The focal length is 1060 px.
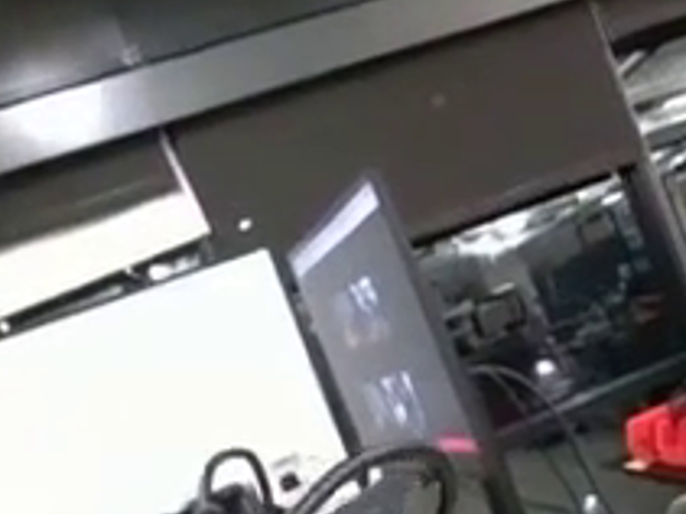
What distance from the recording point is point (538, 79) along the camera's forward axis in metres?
3.871

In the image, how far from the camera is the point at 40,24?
375.5 centimetres

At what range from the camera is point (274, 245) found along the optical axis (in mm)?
3709

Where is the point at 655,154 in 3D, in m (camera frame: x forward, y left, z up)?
(3.980, -1.209, 0.400)

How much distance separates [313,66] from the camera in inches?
149.60

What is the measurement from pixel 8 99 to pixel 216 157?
67.3 cm

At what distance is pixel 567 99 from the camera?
12.690ft

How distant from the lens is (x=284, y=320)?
140.00 inches

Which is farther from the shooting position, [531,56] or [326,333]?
[531,56]

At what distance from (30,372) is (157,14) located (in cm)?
126.6

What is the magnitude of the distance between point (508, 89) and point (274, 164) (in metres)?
0.883

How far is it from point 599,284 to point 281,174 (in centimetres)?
119.1

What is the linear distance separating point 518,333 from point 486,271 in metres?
0.248

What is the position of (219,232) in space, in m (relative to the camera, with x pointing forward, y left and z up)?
(3.700, 0.393, 0.076)

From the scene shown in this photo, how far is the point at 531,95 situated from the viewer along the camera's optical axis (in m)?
3.857

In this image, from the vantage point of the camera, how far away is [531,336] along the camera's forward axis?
3.714m

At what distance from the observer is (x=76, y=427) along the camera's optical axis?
11.283ft

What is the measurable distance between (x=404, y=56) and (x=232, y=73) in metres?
0.600

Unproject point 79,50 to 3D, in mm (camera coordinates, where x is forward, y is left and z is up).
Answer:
(3754, 839, 672)
